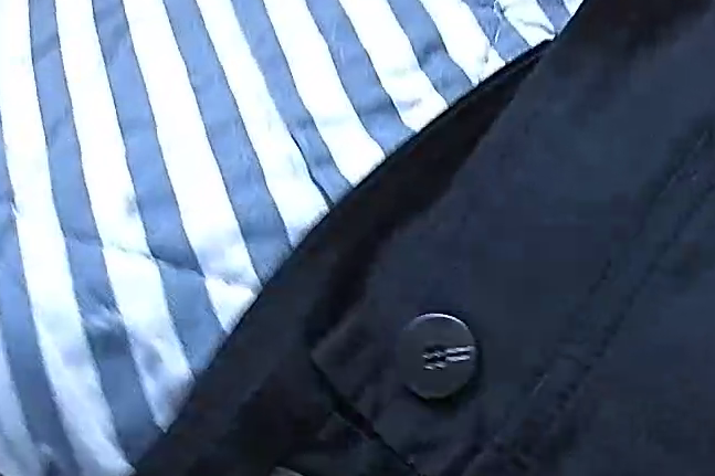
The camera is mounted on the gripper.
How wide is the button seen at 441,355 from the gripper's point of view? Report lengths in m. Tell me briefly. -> It measures about 0.017 metres.
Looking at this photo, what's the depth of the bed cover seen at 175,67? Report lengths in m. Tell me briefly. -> It's 0.170 metres away.
